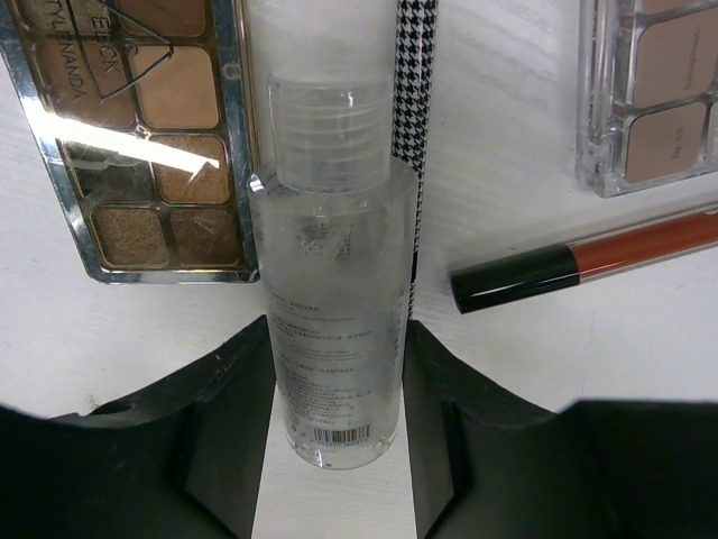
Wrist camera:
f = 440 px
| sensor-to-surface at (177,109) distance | 11 cm |
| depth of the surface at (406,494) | 23 cm |
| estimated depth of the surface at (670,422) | 3 cm |
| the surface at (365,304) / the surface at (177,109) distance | 7 cm |
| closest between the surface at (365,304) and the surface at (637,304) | the surface at (365,304) |
